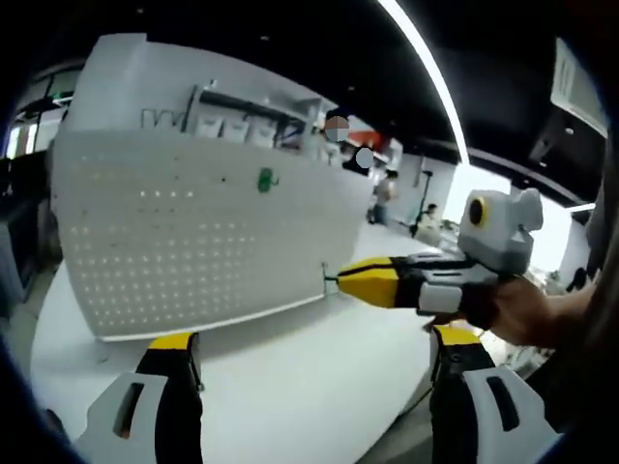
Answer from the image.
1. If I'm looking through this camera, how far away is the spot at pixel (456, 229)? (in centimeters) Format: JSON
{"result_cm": 318.9}
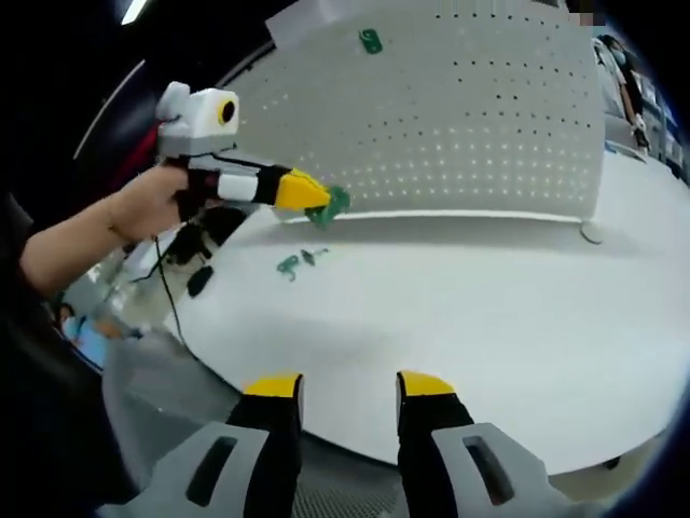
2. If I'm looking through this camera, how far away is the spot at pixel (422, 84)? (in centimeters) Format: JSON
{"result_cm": 23.0}
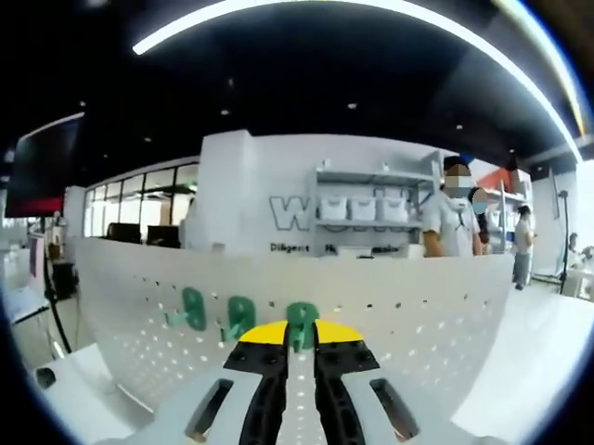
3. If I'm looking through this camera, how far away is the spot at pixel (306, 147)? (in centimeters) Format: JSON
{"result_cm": 267.4}
